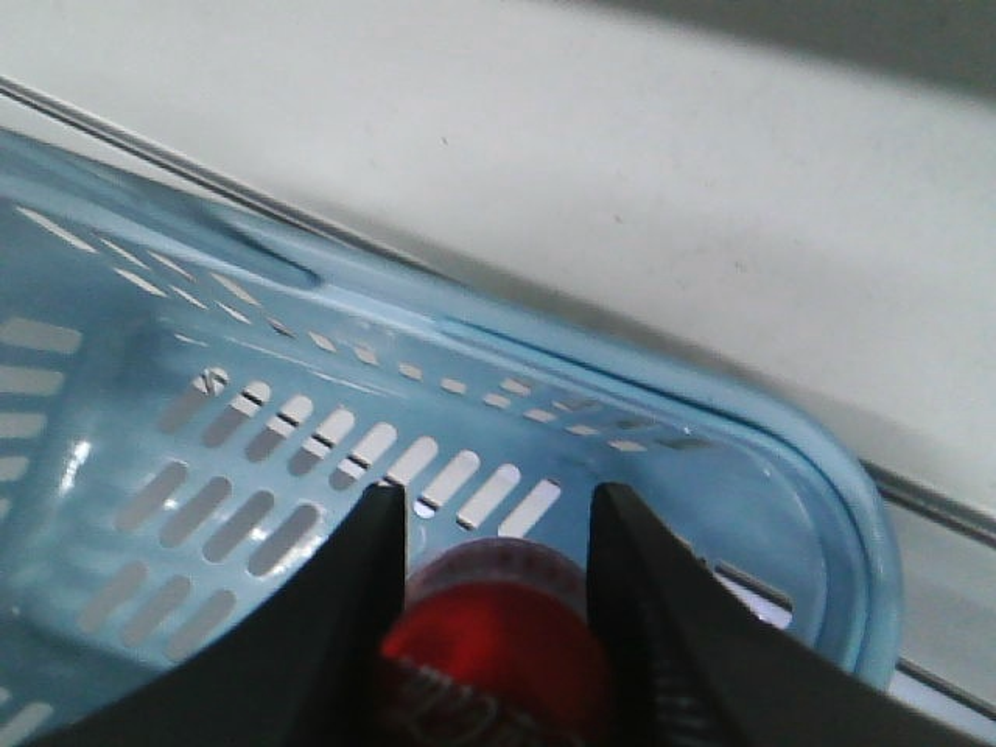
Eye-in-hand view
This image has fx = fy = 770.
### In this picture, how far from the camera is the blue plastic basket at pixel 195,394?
32.3 cm.

